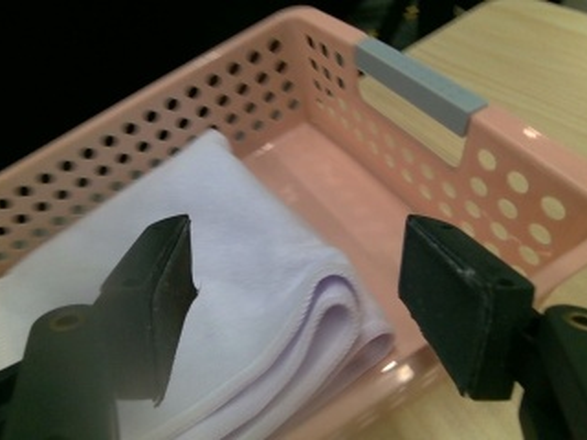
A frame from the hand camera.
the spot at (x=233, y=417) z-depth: 6 inches
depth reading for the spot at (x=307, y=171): 11 inches
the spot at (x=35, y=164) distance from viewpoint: 9 inches
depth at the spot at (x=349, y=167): 11 inches
